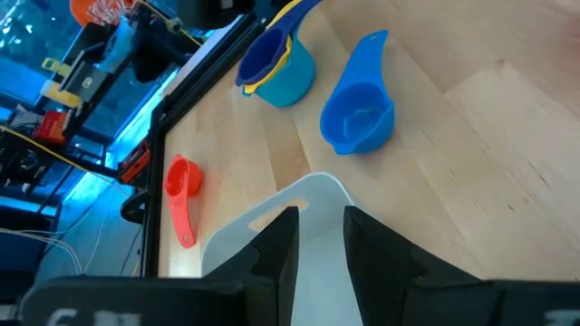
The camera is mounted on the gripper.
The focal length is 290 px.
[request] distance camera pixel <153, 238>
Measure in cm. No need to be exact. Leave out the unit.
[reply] 46
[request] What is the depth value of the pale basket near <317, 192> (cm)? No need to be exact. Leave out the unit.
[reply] 21
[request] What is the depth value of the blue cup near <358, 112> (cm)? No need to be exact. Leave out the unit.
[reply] 29
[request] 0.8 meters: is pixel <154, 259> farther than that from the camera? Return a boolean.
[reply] False
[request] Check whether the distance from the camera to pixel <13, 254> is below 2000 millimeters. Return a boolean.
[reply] False
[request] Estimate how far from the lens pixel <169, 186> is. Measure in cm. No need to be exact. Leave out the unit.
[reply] 45
